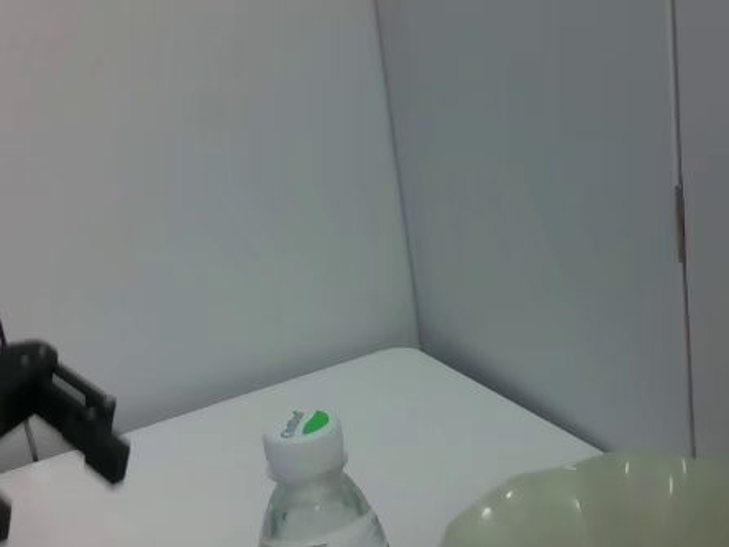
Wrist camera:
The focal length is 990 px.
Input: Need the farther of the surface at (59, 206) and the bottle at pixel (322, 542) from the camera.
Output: surface at (59, 206)
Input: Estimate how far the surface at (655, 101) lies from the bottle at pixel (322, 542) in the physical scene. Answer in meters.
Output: 0.322
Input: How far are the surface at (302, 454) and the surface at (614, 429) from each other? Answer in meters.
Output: 0.367
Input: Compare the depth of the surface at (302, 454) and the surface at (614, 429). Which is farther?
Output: surface at (614, 429)
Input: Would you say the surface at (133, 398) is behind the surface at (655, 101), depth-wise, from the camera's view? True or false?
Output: true
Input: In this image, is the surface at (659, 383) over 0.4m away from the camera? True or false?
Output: true
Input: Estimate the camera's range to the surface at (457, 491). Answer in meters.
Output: 0.684
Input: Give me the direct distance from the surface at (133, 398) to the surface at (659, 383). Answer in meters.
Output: 0.461
